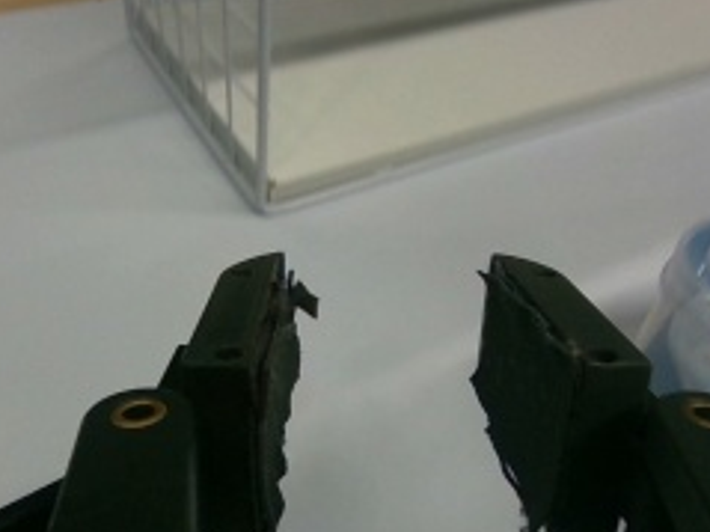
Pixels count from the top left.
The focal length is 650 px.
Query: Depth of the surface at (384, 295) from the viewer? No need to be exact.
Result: ~233 millimeters
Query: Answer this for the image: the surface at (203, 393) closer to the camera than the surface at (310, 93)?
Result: yes
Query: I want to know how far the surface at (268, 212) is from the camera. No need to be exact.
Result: ~255 millimeters
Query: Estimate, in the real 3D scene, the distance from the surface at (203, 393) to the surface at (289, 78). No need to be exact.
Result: ~248 millimeters
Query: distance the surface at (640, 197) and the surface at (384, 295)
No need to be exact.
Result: ~135 millimeters
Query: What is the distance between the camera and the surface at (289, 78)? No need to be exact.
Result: ~301 millimeters
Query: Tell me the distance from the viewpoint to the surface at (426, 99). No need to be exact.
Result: ~301 millimeters
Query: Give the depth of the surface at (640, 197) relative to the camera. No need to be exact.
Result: ~291 millimeters
